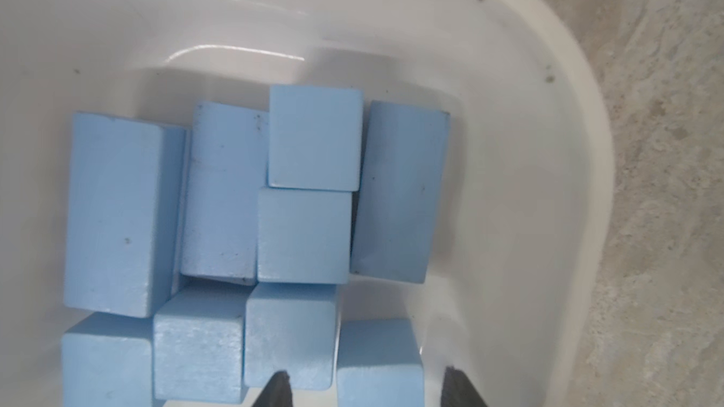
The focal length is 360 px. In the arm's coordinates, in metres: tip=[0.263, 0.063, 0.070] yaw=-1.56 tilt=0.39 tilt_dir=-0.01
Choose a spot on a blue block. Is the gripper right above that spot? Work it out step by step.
Blue block: pixel (380, 374)
Going straight down, the gripper lands at: (368, 298)
Gap right in the image ≈ 0.004 m
Gap up in the image ≈ -0.013 m
Image right, in the arm's axes = (cos(yaw), sin(yaw)) = (cos(-1.56), sin(-1.56)) = (0.011, -1.000)
Image up, in the arm's axes = (-sin(yaw), cos(yaw)) = (1.000, 0.011)
Move = gap right * image right + gap up * image up = 0.004 * (0.011, -1.000) + (-0.013) * (1.000, 0.011) = (-0.013, -0.004) m
New position = tip + move = (0.263, 0.063) + (-0.013, -0.004) = (0.250, 0.059) m
Length of the move = sqrt((-0.013)^2 + (-0.004)^2) = 0.014 m
Lined up (within 0.02 m)? 0.014 < 0.02, so yes
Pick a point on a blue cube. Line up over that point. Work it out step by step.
Blue cube: pixel (107, 345)
Going straight down, the gripper lands at: (368, 298)
Gap right in the image ≈ -0.089 m
Gap up in the image ≈ -0.005 m
Image right, in the arm's axes = (cos(yaw), sin(yaw)) = (cos(-1.56), sin(-1.56)) = (0.011, -1.000)
Image up, in the arm's axes = (-sin(yaw), cos(yaw)) = (1.000, 0.011)
Move = gap right * image right + gap up * image up = -0.089 * (0.011, -1.000) + (-0.005) * (1.000, 0.011) = (-0.006, 0.089) m
New position = tip + move = (0.263, 0.063) + (-0.006, 0.089) = (0.257, 0.152) m
Length of the move = sqrt((-0.006)^2 + 0.089^2) = 0.089 m
Lined up already (within 0.02 m)? 0.089 >= 0.02, so no
